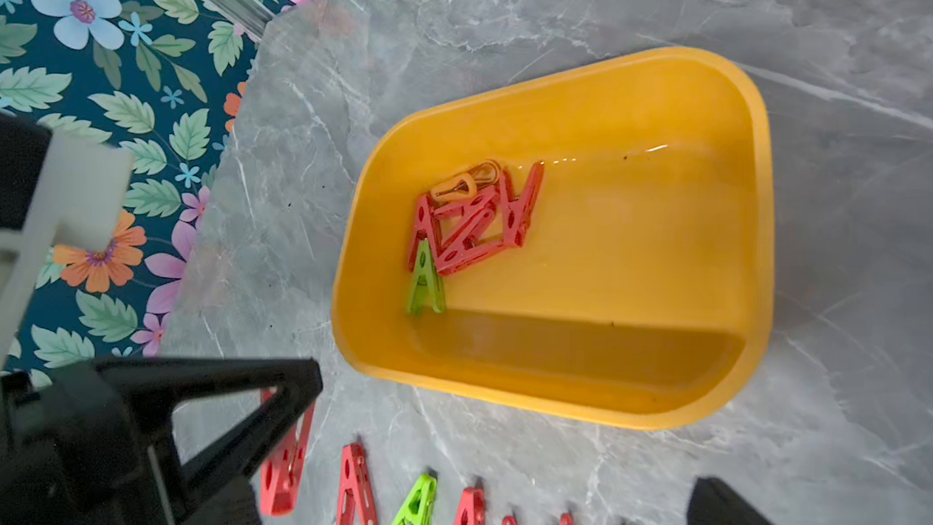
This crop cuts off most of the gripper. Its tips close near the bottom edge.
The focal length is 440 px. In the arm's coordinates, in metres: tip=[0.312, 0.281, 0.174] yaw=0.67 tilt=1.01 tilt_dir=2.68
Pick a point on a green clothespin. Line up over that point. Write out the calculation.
Green clothespin: at (414, 512)
Where the gripper would land: (651, 479)
Error right in the image ≈ -0.146 m
Error up in the image ≈ -0.021 m
Image right, in the arm's axes = (cos(yaw), sin(yaw)) = (cos(0.67), sin(0.67)) = (0.784, 0.621)
Image up, in the arm's axes = (-sin(yaw), cos(yaw)) = (-0.621, 0.784)
Move = error right × image right + error up × image up = -0.146 × (0.784, 0.621) + (-0.021) × (-0.621, 0.784) = (-0.101, -0.107) m
Goal = tip + move = (0.312, 0.281) + (-0.101, -0.107) = (0.211, 0.174) m
Distance to move = √((-0.101)² + (-0.107)²) = 0.147 m
Lined up already (within 0.02 m)? 0.147 ≥ 0.02, so no
